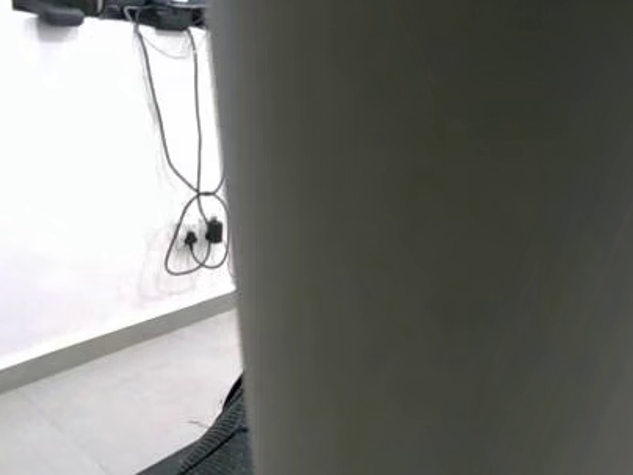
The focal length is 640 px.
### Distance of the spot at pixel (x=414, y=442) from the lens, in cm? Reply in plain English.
Around 5.1 centimetres.

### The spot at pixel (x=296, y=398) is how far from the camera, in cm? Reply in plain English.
Close to 5.6 centimetres.

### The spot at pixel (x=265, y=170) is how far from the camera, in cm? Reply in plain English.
Roughly 5.1 centimetres.

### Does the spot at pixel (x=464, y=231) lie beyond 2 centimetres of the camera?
yes

